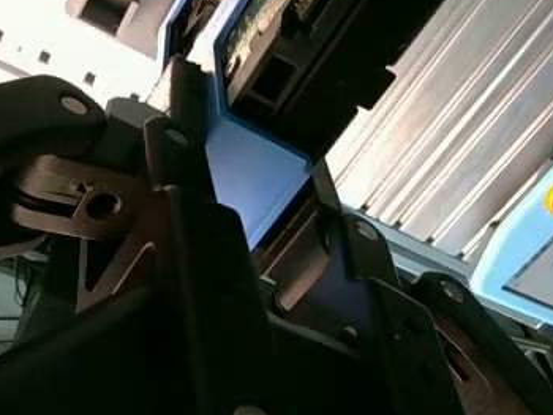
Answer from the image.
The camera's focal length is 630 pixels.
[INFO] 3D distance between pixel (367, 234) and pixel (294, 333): 0.042 meters
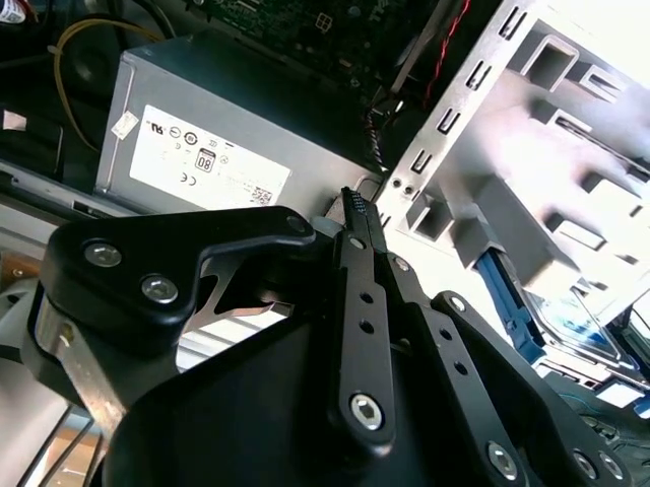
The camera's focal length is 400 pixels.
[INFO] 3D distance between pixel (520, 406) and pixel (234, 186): 0.171 meters
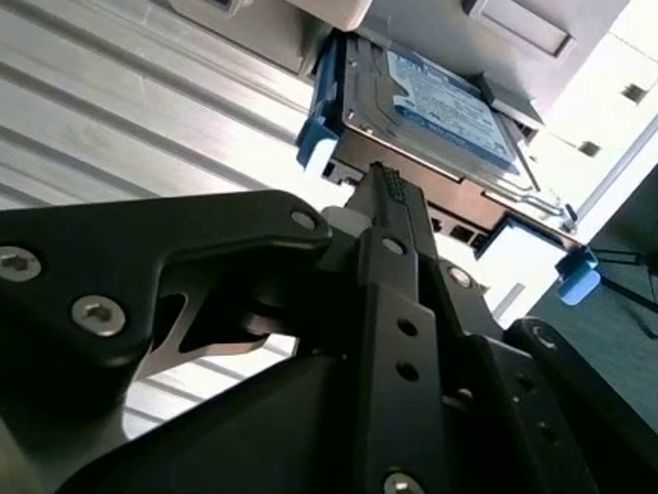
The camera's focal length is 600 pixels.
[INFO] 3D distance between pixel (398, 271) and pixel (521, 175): 0.148 meters
